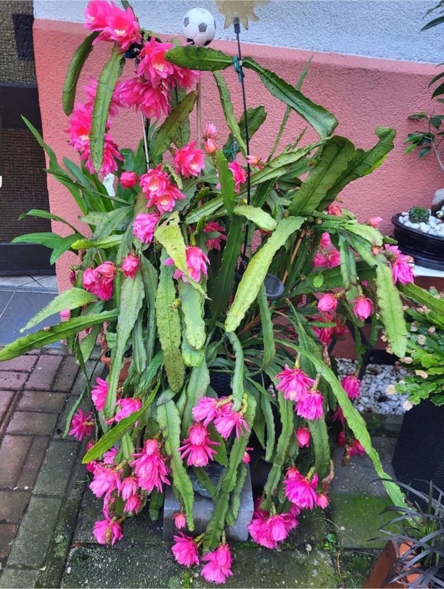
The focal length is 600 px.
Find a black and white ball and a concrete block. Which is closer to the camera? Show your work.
Black and white ball: pixel (198, 27), depth ≈ 125.6 cm
Concrete block: pixel (207, 513), depth ≈ 149.0 cm
Depths: 125.6 < 149.0
Answer: black and white ball
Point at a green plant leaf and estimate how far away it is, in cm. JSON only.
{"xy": [352, 422], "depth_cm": 133.6}
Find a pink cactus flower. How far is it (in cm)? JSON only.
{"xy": [150, 467], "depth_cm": 132.7}
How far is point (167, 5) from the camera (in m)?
1.794
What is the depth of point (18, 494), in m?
1.633
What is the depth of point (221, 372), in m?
1.542
